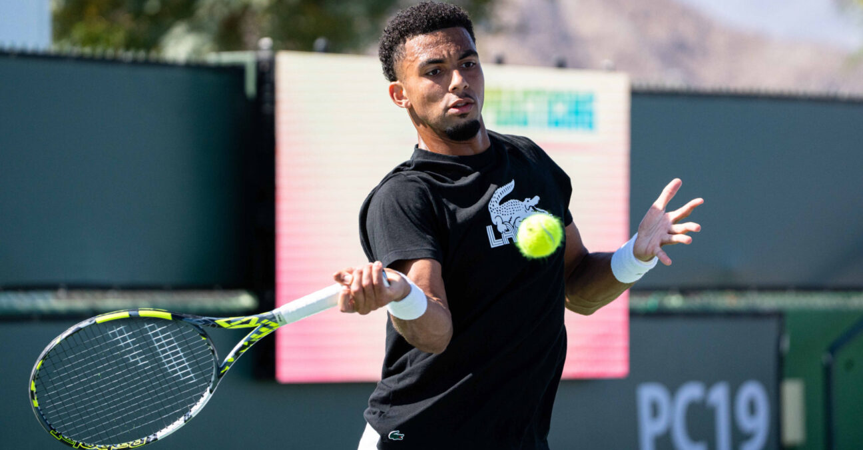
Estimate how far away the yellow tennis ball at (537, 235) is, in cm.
620.3
